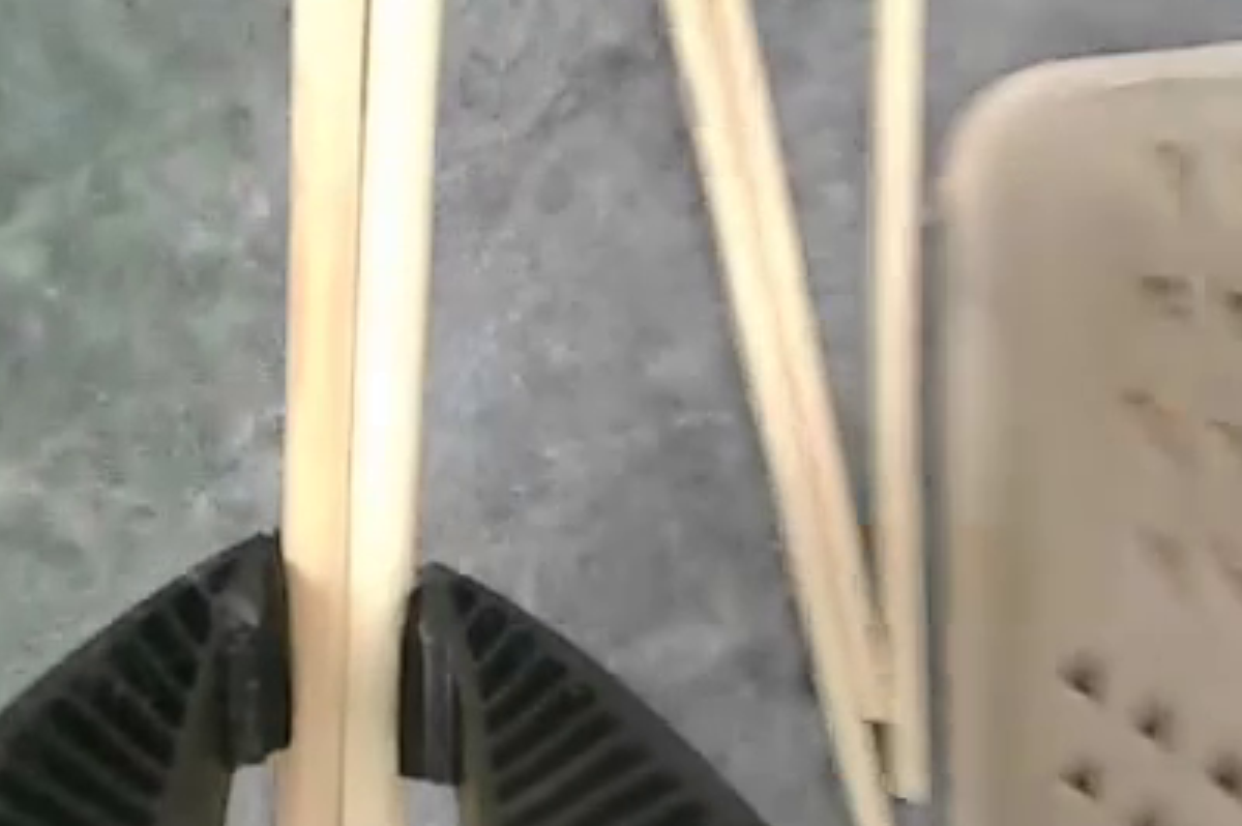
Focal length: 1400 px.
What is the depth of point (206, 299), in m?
0.189
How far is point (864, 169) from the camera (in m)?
0.196
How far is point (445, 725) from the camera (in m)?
0.116
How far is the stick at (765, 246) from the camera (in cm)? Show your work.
True size ≈ 1.1 cm
Endpoints: (721, 256), (797, 240)
Size in pixels = √((797 - 721)² + (256 - 240)²) = 78 px
Depth = focal length × true size / size in pixels = 1400 × 1.1 / 78 = 19.7 cm
